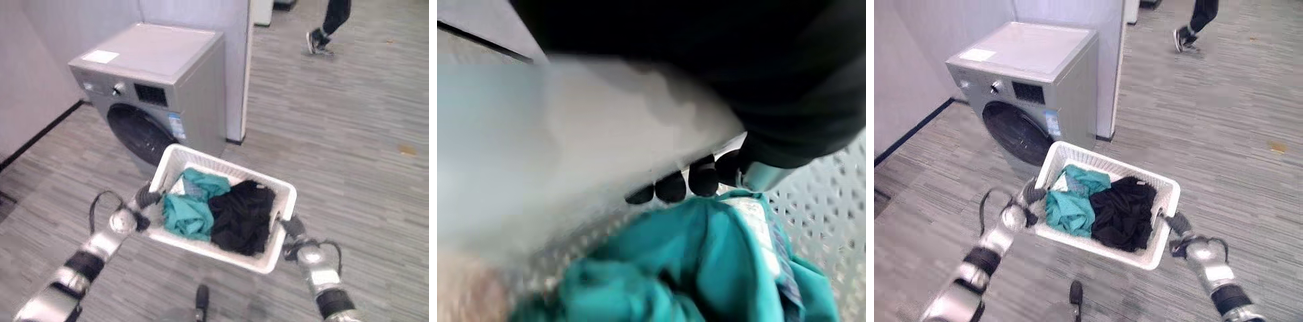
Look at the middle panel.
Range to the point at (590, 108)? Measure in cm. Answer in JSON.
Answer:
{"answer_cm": 6.0}
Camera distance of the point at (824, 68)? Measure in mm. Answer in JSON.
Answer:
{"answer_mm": 47}
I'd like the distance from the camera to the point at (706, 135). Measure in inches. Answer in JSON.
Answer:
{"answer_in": 2.8}
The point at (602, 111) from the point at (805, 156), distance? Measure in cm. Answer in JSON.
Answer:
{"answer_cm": 7.0}
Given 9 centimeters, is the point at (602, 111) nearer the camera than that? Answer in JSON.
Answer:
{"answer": true}
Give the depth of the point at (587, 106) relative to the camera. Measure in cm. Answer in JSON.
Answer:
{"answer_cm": 6.0}
